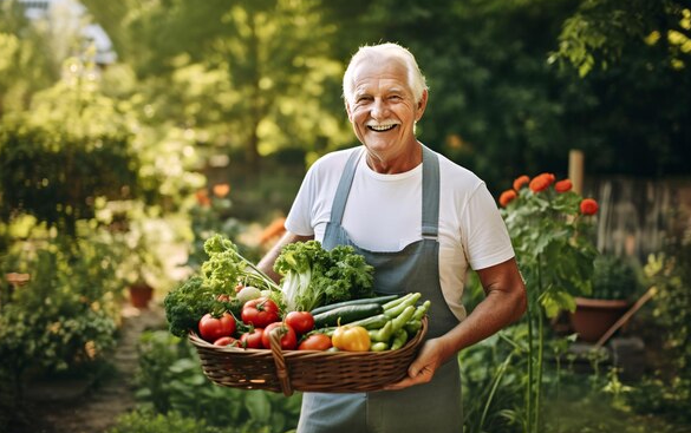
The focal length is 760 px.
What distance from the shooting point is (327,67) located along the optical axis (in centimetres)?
1684

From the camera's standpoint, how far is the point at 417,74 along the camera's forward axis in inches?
101

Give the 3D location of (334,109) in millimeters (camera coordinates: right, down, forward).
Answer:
(-177, -1786, 12703)

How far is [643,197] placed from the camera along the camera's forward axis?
8.32 m

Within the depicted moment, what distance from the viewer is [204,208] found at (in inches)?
274

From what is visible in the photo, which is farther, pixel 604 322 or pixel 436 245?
pixel 604 322

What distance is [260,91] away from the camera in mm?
17975

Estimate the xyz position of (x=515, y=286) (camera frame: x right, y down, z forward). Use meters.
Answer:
(0.56, 0.23, 2.49)

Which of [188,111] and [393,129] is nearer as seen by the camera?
[393,129]

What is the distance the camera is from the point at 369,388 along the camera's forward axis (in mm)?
2224

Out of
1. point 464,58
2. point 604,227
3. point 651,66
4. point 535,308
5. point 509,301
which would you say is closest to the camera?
point 509,301

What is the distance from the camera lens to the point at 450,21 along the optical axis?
38.4ft

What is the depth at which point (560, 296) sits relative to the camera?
4.17 m

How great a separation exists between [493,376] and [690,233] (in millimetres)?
2512

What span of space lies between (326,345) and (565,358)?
435 centimetres

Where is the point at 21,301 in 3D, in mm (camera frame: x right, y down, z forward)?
(-2374, 624, 5614)

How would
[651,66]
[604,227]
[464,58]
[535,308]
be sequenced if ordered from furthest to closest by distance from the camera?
[464,58]
[604,227]
[651,66]
[535,308]

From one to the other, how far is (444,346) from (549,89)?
372 inches

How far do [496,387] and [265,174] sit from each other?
646 inches

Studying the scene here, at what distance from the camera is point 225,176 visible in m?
20.1

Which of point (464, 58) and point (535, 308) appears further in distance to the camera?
point (464, 58)

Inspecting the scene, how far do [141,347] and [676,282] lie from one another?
4366 millimetres

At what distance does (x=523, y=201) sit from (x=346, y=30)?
9651 mm
